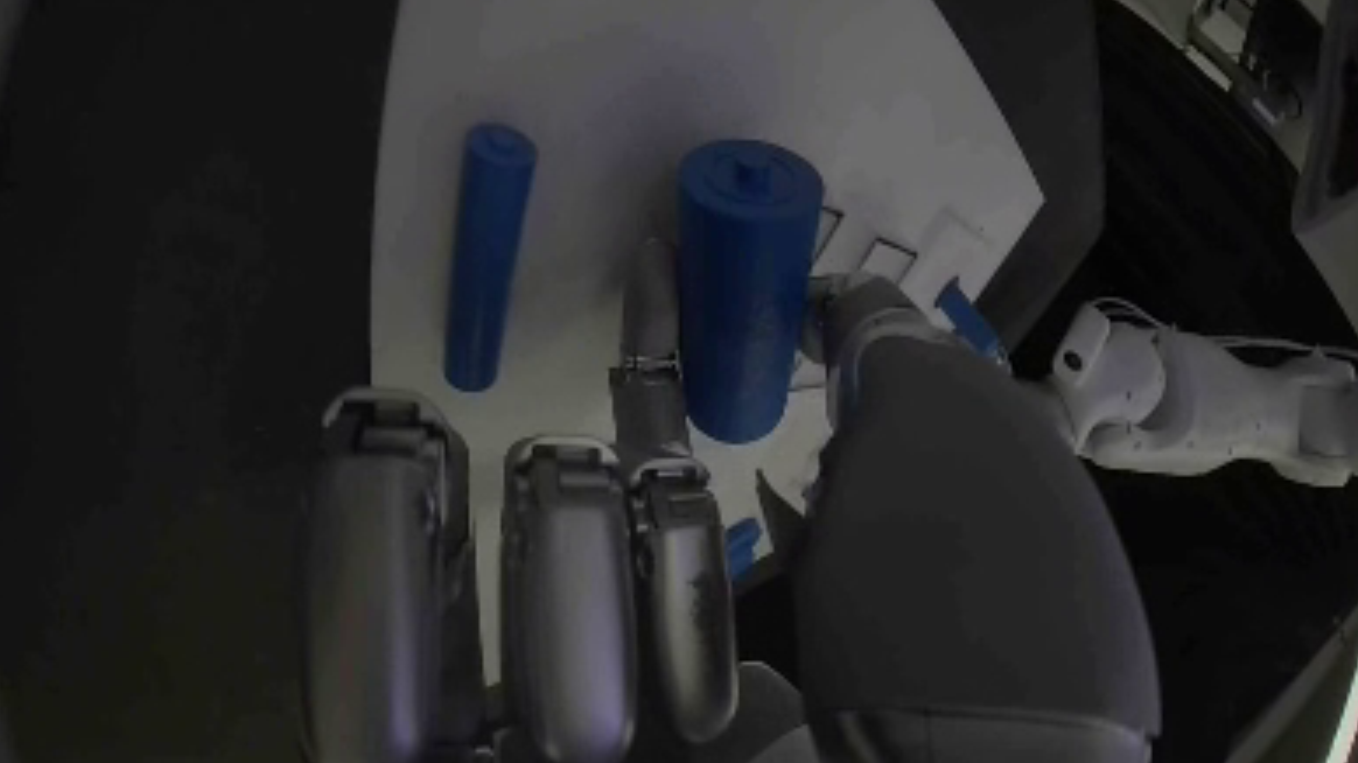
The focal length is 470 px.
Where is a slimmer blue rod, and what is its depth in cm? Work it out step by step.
Position in the image: (488, 253)
Edge pixels: (475, 388), (502, 123)
Size in the image = √((502 − 475)² + (388 − 123)²) = 266 px
Real size ≈ 4.9 cm
Distance = focal length × real size / size in the image = 470 × 4.9 / 266 = 8.7 cm
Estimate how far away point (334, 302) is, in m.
0.084
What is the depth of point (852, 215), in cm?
15.4
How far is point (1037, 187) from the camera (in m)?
0.283
